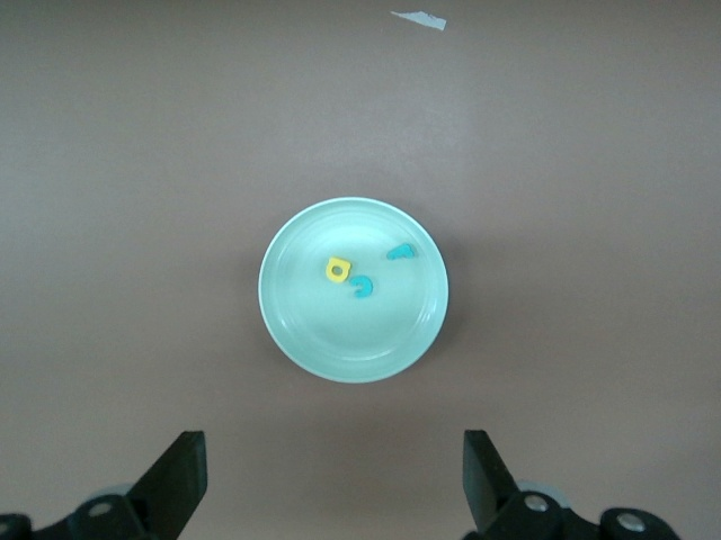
depth from camera for the spot at pixel column 228, row 392 Answer: about 0.51 m
Say the depth of the spot at pixel column 400, row 33. Answer: about 0.43 m
Say the depth of the spot at pixel column 299, row 251. Answer: about 0.47 m
How far is the spot at pixel column 230, row 28 from the spot at pixel column 228, row 392? Answer: about 0.39 m
How far back from the lens is the spot at pixel column 42, row 394? Answer: about 0.52 m
Determine whether the spot at pixel column 82, row 52 is positioned at a distance of less than 0.2 m from the camera. Answer: no
Tell me the distance from the viewpoint to the spot at pixel column 230, row 28. Answer: about 0.44 m
How far from the camera would you say the spot at pixel column 384, row 254 is? Answer: about 0.47 m
